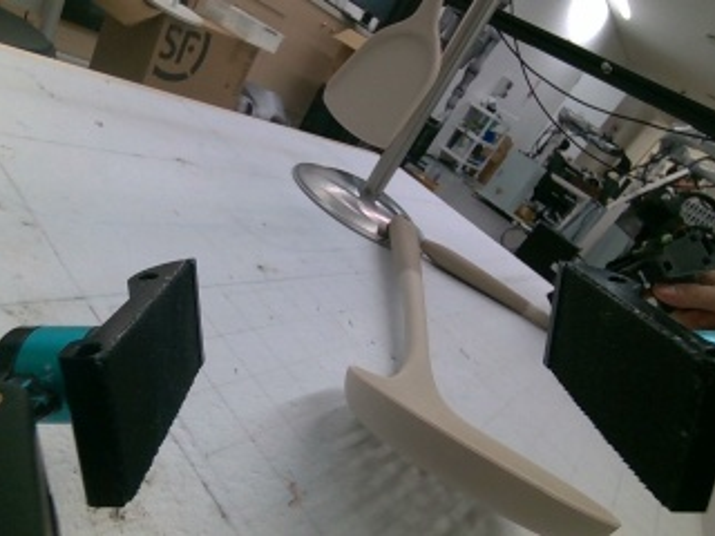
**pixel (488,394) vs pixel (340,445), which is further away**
Pixel (488,394) is the farther one.

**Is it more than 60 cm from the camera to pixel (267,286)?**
Nope

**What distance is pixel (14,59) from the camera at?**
Approximately 31.9 cm.

